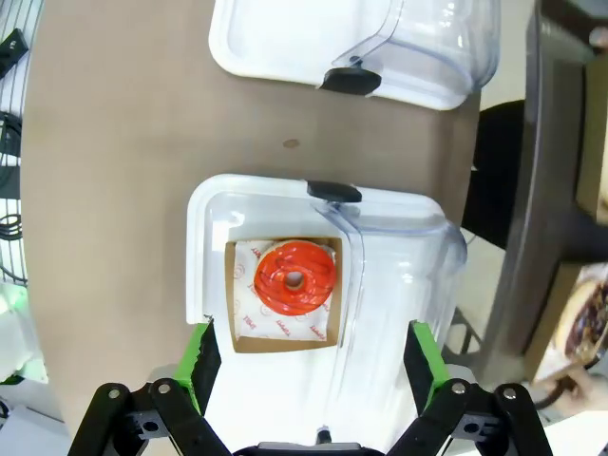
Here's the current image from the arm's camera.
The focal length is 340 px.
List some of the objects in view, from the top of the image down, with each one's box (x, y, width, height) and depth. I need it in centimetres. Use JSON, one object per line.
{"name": "white plastic tray", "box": [209, 0, 257, 110], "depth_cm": 33.9}
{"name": "clear plastic lid", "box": [186, 176, 280, 275], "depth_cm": 42.5}
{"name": "black cable", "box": [0, 214, 23, 27], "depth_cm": 47.8}
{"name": "cardboard tray", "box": [224, 238, 119, 115], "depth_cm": 40.9}
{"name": "red frosted donut", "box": [254, 240, 82, 76], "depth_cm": 37.6}
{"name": "cardboard tray", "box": [524, 263, 82, 120], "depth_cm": 24.9}
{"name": "chocolate donut", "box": [555, 280, 53, 78], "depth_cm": 25.5}
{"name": "black cable", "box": [534, 381, 32, 29], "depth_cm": 30.2}

